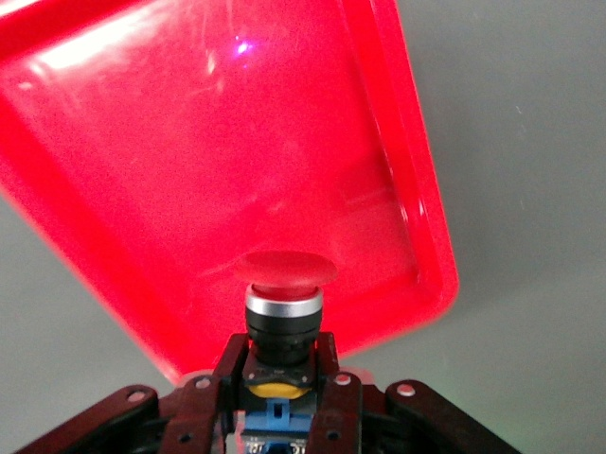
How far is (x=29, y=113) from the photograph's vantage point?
0.232 meters

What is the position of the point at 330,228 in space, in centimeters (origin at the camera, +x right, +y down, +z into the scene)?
(2.0, -0.2, 29.9)

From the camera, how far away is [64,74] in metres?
0.225

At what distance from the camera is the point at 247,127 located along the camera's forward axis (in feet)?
0.834

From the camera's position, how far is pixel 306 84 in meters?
0.247

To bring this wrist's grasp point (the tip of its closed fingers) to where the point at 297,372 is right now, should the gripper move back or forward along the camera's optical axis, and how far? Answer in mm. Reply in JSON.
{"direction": "back", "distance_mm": 41}

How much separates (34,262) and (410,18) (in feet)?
1.058

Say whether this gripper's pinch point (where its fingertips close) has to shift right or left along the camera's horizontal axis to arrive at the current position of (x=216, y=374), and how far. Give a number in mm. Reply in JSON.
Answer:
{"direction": "left", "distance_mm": 20}

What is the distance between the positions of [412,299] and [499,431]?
284 millimetres

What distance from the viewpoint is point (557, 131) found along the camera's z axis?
0.287 meters

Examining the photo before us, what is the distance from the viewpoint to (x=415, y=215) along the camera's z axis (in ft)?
0.947

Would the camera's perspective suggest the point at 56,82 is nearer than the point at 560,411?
Yes

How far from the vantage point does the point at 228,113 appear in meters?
0.249

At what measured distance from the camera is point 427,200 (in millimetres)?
272

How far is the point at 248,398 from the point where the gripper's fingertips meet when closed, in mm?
43

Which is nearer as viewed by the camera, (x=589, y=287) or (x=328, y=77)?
(x=328, y=77)

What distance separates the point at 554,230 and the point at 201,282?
31.8cm

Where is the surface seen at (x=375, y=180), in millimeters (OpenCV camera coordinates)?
(54, -39, 285)

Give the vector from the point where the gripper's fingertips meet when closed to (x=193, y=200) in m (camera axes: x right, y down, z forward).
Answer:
(-0.073, -0.085, 0.108)

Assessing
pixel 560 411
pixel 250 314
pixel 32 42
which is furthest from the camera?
pixel 560 411

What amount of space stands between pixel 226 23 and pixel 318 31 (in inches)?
2.26

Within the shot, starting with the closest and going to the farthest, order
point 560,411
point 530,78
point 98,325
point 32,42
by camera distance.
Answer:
point 32,42 < point 530,78 < point 98,325 < point 560,411

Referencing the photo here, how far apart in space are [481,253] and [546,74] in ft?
0.499

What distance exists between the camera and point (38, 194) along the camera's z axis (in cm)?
24.2

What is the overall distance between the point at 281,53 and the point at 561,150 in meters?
0.236

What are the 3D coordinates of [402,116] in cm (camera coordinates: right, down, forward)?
(6.4, -7.5, 24.1)

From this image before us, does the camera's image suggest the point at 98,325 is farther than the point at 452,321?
No
